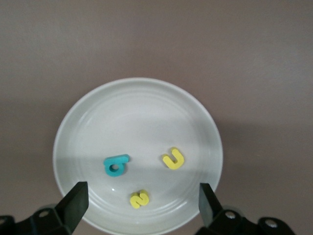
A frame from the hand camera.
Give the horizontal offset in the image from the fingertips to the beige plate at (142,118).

0.7 centimetres left

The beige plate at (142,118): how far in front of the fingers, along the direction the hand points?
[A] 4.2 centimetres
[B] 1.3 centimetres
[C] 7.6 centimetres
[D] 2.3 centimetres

[C]

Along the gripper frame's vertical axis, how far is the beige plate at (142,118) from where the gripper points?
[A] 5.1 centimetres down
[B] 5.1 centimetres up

[B]

